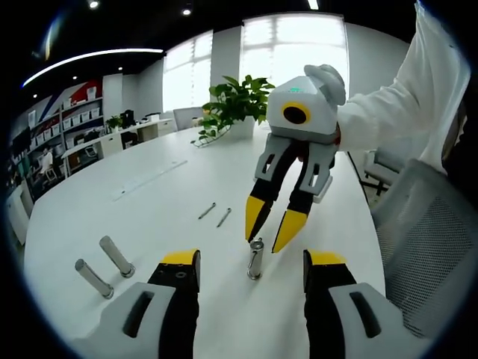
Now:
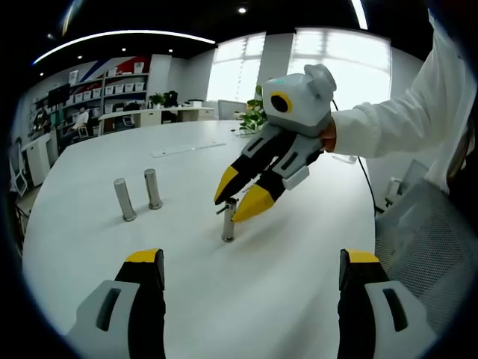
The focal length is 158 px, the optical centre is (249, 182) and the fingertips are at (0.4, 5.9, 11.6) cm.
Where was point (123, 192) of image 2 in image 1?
[87, 273]
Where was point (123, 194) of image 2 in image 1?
[89, 275]
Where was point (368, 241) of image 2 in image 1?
[372, 241]
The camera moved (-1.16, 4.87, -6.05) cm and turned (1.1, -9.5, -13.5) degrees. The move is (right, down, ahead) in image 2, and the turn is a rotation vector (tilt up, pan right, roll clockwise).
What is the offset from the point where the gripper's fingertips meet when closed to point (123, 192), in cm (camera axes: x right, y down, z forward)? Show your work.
Same point in image 1: (87, 273)
Lens distortion: too large to triangulate
Estimated depth ≈ 17.2 cm
Right of the camera ≈ -17.8 cm
Down from the camera ≈ 1.4 cm
From the fingertips = (right, down, depth) - fingertips = (-17.8, 1.4, 17.2) - (0.4, 5.9, 11.6) = (-18.2, -4.5, 5.6) cm
Would closing now pinch that exact spot? no
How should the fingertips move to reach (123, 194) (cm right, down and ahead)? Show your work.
Same point in image 1: (89, 275)
Lens distortion: too large to triangulate
Estimated depth ≈ 17.3 cm
Right of the camera ≈ -17.9 cm
Down from the camera ≈ 1.8 cm
From the fingertips = (right, down, depth) - fingertips = (-17.9, 1.8, 17.3) - (0.4, 5.9, 11.6) = (-18.3, -4.1, 5.7) cm
Would closing now pinch that exact spot? no
